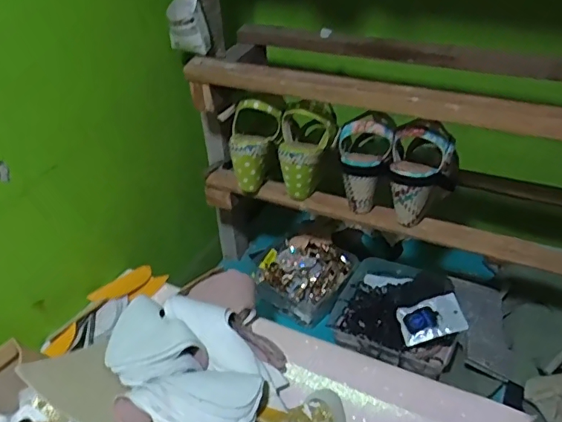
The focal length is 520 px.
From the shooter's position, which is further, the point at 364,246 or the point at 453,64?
the point at 364,246

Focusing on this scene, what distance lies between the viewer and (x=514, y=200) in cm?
85.0

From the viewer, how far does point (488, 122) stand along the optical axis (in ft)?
2.050

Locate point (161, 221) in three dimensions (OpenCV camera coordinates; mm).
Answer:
(-208, 19, 906)

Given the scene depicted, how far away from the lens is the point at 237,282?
74.7cm

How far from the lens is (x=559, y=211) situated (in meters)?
0.831

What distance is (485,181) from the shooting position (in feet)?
2.706

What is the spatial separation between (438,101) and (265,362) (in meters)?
0.392

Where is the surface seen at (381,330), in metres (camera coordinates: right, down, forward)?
(0.161, 0.192, 0.834)

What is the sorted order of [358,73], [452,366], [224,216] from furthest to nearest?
1. [224,216]
2. [358,73]
3. [452,366]

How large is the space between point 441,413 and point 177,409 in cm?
31.1

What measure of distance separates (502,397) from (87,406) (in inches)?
22.93

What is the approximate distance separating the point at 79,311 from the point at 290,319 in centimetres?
35.3

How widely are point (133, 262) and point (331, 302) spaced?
0.343m

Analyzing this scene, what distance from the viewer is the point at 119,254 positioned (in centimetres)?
84.2

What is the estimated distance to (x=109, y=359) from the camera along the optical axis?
664 millimetres

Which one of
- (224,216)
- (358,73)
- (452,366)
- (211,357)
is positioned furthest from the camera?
(224,216)

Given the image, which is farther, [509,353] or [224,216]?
[224,216]

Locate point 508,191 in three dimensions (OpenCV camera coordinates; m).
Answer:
(0.359, -0.031, 0.822)

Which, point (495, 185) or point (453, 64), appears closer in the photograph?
point (453, 64)

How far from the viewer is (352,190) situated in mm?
744

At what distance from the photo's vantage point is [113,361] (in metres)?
0.659

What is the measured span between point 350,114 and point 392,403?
0.411m
